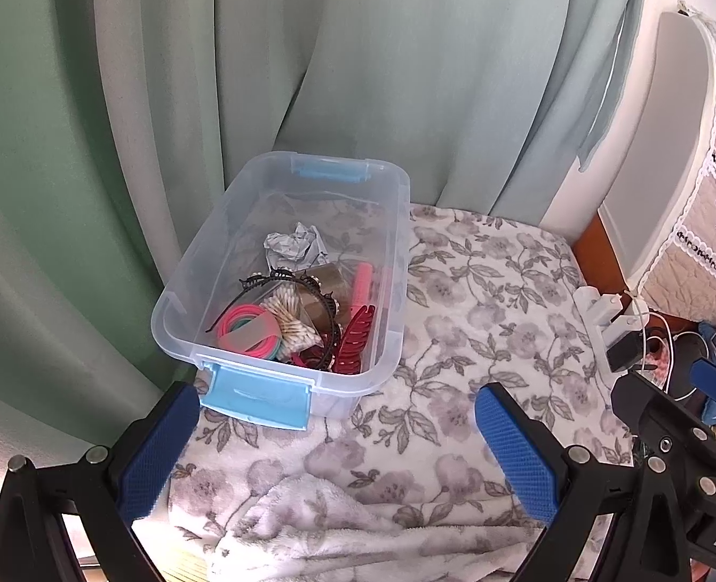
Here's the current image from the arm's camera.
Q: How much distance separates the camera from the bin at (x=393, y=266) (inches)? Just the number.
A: 11.6
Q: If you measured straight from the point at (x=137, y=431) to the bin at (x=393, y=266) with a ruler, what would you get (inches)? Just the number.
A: 9.8
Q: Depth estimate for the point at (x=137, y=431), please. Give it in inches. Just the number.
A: 2.9
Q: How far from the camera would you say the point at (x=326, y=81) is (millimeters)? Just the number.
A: 385
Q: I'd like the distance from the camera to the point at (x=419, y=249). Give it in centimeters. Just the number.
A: 54.1
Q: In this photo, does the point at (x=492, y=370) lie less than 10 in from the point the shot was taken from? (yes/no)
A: no
